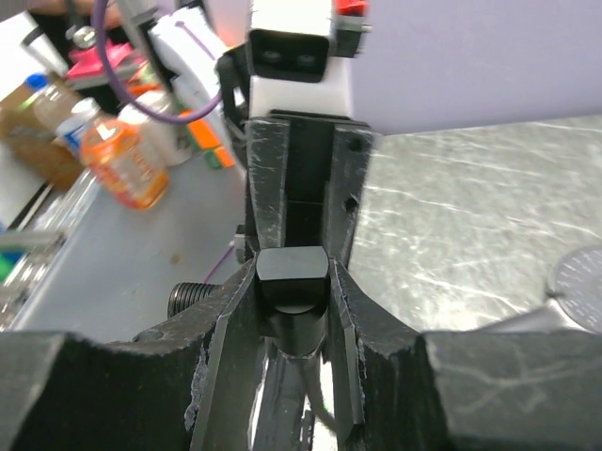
- What's the depth of the spot at x=171, y=427 in this frame? A rough figure will do.
- 6 cm
- What's the camera depth reading for the spot at x=525, y=116? A rough figure will do.
- 67 cm
- Estimate the camera's range to the spot at x=115, y=205. A rough figure will do.
- 73 cm
- Can you tell how far the spot at x=288, y=236 is from the camera? A rough figure will do.
- 24 cm
- Distance of the spot at x=376, y=163 from the lens? A rough figure will do.
- 65 cm
- Let me know the depth of the spot at x=585, y=279. A rough figure will do.
- 42 cm
- Looking at this photo, what's the depth of the spot at x=45, y=184? A rough figure will do.
- 229 cm
